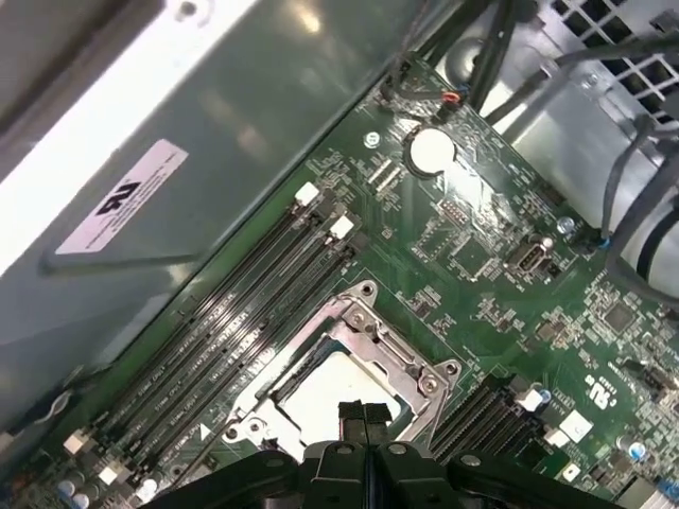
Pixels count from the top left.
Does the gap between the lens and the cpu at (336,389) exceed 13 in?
No
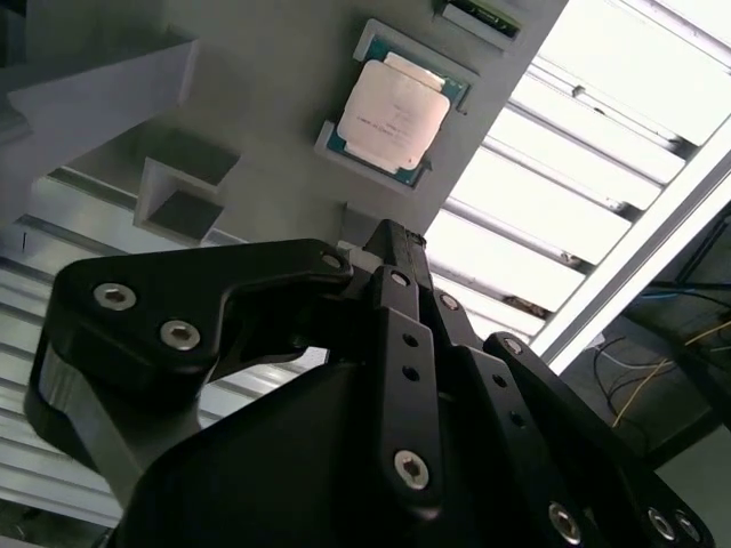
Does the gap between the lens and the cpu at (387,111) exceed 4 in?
Yes
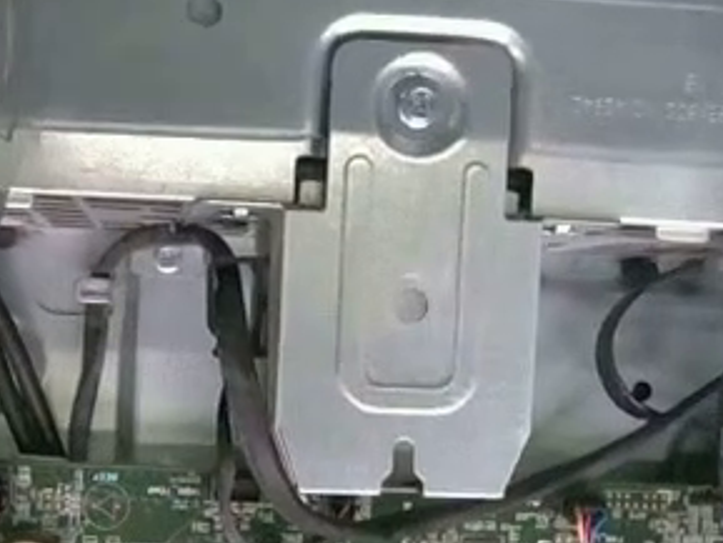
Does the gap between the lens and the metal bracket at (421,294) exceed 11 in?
No
